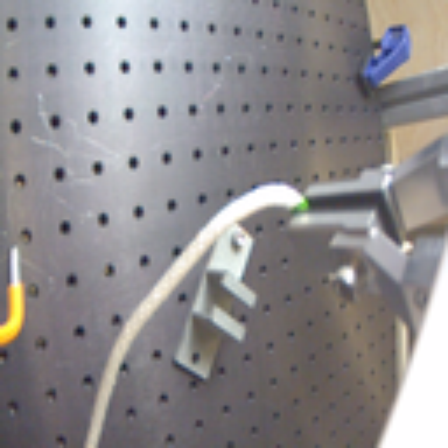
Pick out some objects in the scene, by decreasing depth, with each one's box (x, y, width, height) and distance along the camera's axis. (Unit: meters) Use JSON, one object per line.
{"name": "blue clamp", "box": [360, 24, 53, 64], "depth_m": 0.394}
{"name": "metal bracket", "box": [378, 66, 70, 64], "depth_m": 0.387}
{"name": "metal bracket", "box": [175, 224, 81, 154], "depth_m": 0.234}

